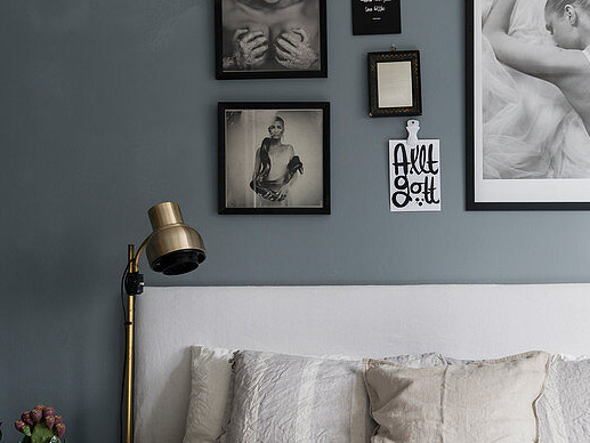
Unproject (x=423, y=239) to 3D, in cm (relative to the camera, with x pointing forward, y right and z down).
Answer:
(271, 45, 6)

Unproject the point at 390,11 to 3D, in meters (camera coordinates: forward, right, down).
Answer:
(2.77, 0.34, -0.73)

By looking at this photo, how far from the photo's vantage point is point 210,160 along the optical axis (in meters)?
2.86

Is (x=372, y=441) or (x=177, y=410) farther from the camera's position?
(x=177, y=410)

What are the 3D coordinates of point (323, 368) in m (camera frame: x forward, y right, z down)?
(2.39, 0.09, 0.45)

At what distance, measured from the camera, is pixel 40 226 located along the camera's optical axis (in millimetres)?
2944

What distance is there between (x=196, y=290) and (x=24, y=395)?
0.74 meters

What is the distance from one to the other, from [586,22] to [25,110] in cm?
200

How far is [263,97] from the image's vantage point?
9.34 feet

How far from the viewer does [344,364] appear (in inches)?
94.6

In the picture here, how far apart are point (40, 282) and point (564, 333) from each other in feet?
6.05

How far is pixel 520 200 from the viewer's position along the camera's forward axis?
2641 millimetres

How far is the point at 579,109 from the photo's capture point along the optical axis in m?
2.62

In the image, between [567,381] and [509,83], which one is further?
[509,83]

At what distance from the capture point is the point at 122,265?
2.88 meters

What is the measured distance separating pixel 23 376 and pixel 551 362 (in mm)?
1845

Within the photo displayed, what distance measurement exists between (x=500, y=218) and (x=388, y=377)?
788 mm

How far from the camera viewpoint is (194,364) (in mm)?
2639

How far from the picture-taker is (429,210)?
2705 mm

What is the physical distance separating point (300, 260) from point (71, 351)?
0.87m
